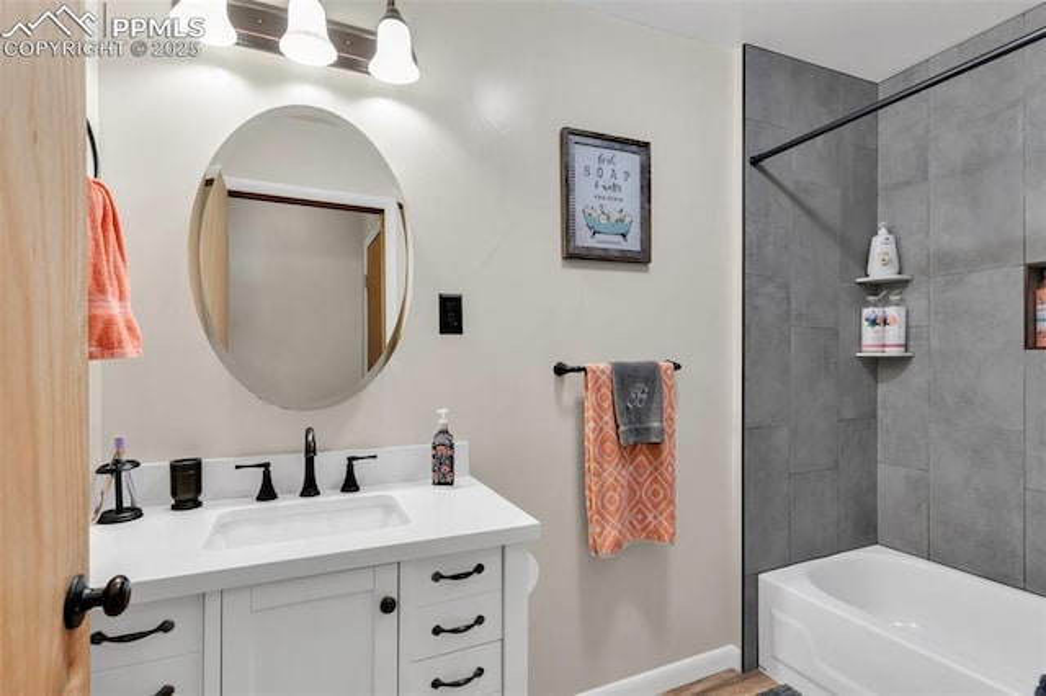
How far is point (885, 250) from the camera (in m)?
2.471
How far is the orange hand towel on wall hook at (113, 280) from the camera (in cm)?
111.5
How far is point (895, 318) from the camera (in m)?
2.426
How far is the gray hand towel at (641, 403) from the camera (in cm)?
195.8
